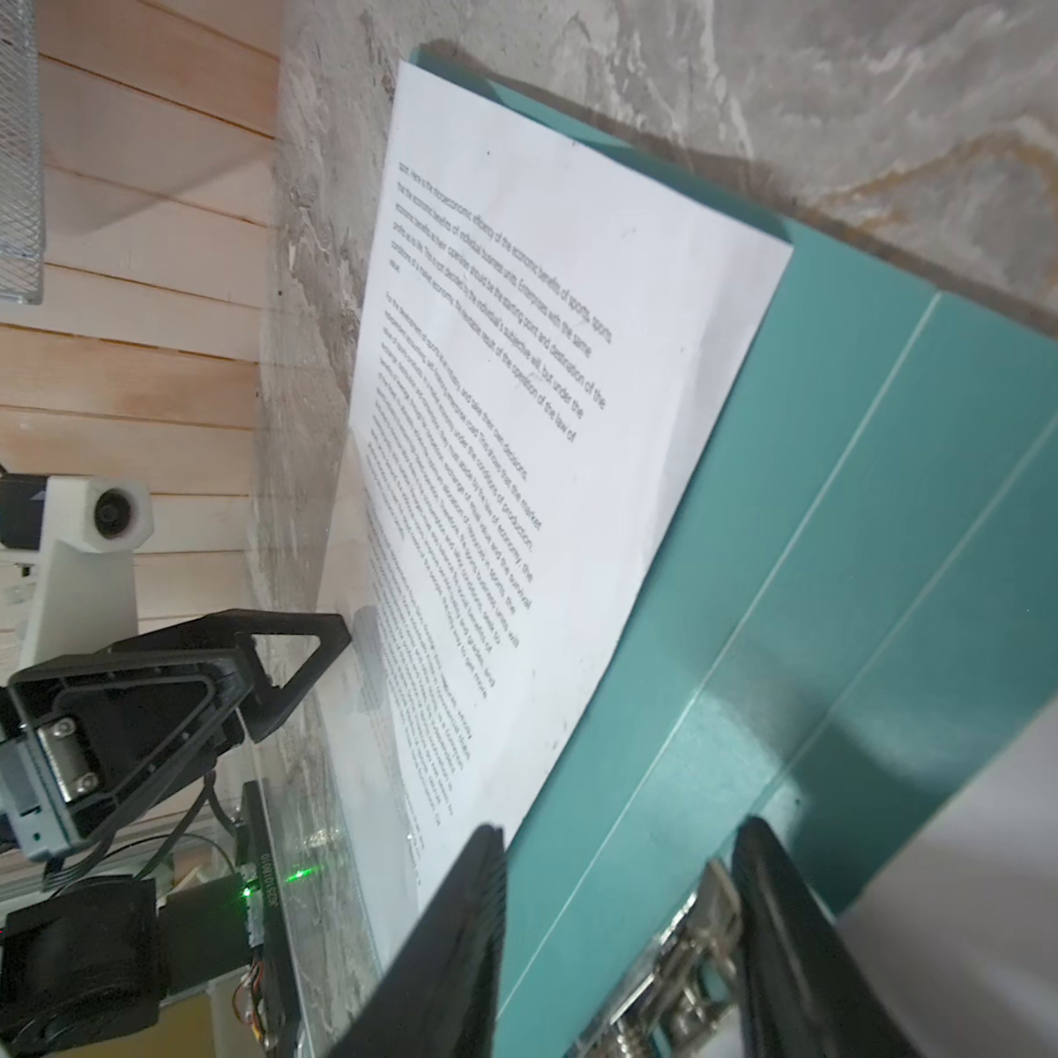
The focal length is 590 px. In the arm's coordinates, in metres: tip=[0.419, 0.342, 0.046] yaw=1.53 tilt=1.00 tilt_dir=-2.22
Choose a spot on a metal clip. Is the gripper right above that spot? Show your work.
Metal clip: pixel (689, 952)
Going straight down, the gripper lands at: (703, 813)
Error right in the picture ≈ -0.002 m
Error up in the picture ≈ -0.024 m
Picture right, in the arm's axes = (cos(yaw), sin(yaw)) = (cos(1.53), sin(1.53)) = (0.041, 0.999)
Picture up, in the arm's axes = (-sin(yaw), cos(yaw)) = (-0.999, 0.041)
Move = error right × picture right + error up × picture up = -0.002 × (0.041, 0.999) + (-0.024) × (-0.999, 0.041) = (0.024, -0.003) m
Target = tip + move = (0.419, 0.342) + (0.024, -0.003) = (0.443, 0.339) m
Distance to move = √(0.024² + (-0.003)²) = 0.024 m
Lined up (within 0.02 m)? 0.024 ≥ 0.02, so no
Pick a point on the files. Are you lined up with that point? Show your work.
Files: pixel (534, 365)
Going straight down, the gripper lands at: (703, 813)
Error right in the picture ≈ -0.057 m
Error up in the picture ≈ 0.091 m
Picture right, in the arm's axes = (cos(yaw), sin(yaw)) = (cos(1.53), sin(1.53)) = (0.041, 0.999)
Picture up, in the arm's axes = (-sin(yaw), cos(yaw)) = (-0.999, 0.041)
Move = error right × picture right + error up × picture up = -0.057 × (0.041, 0.999) + 0.091 × (-0.999, 0.041) = (-0.093, -0.053) m
Target = tip + move = (0.419, 0.342) + (-0.093, -0.053) = (0.326, 0.289) m
Distance to move = √((-0.093)² + (-0.053)²) = 0.107 m
Lined up (within 0.02 m)? 0.107 ≥ 0.02, so no
